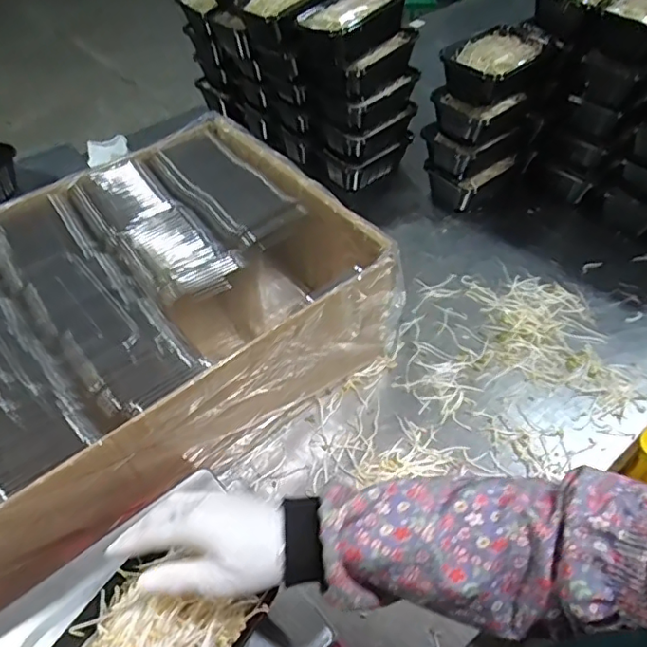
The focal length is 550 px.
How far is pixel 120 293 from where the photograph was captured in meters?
0.654

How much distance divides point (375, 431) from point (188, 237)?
1.164 feet

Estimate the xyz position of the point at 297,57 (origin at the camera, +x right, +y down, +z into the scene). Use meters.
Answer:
(-0.043, -0.443, 0.911)

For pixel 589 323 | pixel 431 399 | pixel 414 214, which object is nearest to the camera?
pixel 431 399

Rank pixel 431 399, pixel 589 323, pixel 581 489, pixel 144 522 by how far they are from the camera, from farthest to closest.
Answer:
pixel 589 323
pixel 431 399
pixel 144 522
pixel 581 489

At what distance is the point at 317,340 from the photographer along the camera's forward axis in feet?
2.180

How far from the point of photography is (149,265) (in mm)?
692

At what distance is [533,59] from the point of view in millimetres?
898

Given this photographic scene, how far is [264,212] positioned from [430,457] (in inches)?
16.11

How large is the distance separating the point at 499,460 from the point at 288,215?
0.433 m

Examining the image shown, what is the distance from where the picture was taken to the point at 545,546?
1.205ft

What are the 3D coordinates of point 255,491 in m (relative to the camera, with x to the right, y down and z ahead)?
(-0.085, 0.211, 0.688)

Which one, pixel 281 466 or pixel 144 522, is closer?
pixel 144 522

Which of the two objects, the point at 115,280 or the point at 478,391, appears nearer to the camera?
the point at 115,280

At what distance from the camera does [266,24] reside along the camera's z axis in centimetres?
89.0

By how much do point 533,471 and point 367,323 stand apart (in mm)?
282

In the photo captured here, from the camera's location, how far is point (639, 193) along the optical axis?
3.105ft

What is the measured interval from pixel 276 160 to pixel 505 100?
39.5 centimetres

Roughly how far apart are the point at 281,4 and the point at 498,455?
774mm

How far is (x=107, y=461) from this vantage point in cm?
52.3

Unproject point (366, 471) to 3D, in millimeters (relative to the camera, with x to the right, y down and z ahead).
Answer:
(55, 188, 700)

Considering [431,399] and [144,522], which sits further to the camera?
[431,399]

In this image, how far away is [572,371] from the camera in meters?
0.807
